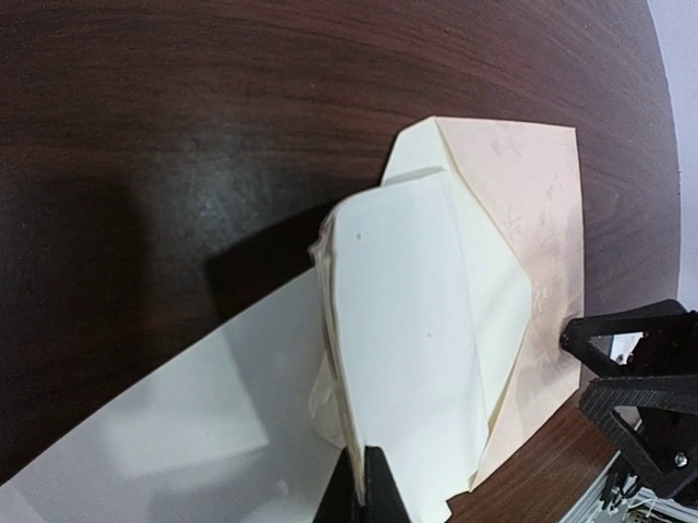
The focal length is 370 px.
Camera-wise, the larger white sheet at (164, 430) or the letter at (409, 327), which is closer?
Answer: larger white sheet
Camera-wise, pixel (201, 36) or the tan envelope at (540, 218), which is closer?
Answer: pixel (201, 36)
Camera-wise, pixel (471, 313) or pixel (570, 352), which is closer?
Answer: pixel (471, 313)
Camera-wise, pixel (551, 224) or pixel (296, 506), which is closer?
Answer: pixel (296, 506)
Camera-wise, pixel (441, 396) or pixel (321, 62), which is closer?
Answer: pixel (321, 62)
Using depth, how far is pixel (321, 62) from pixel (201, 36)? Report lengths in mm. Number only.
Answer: 35
